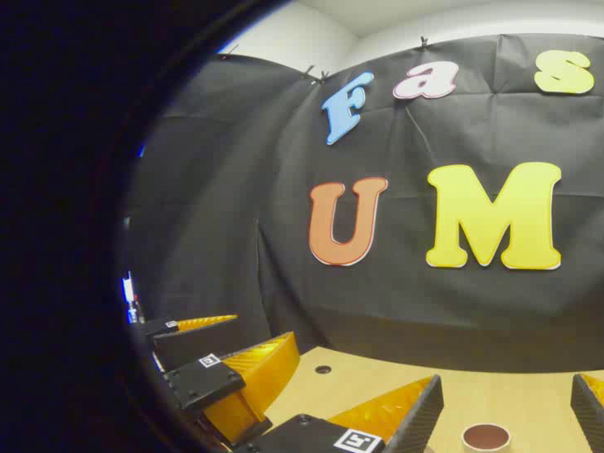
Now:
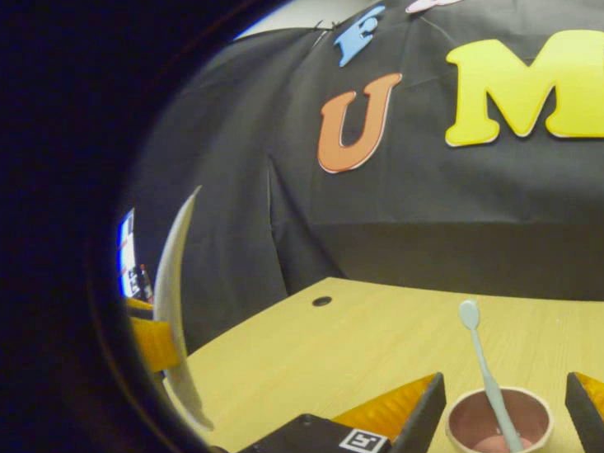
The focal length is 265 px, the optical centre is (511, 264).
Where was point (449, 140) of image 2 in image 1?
[429, 261]
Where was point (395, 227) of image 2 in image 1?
[383, 320]
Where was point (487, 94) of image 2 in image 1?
[459, 225]
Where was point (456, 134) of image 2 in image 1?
[434, 256]
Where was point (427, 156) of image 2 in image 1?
[409, 266]
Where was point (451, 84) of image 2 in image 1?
[431, 208]
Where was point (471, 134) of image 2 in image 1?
[446, 259]
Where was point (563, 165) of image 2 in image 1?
[510, 287]
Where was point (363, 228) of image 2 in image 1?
[355, 316]
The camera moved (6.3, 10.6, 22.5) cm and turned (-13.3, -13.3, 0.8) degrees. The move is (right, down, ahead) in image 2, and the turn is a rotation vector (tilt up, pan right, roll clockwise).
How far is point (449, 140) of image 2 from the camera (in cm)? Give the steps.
Same point in image 1: (429, 261)
Lens distortion: too large to triangulate
Depth by eye ≈ 46.1 cm
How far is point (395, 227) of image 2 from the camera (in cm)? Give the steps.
Same point in image 1: (383, 320)
Lens distortion: too large to triangulate
Depth by eye ≈ 53.5 cm
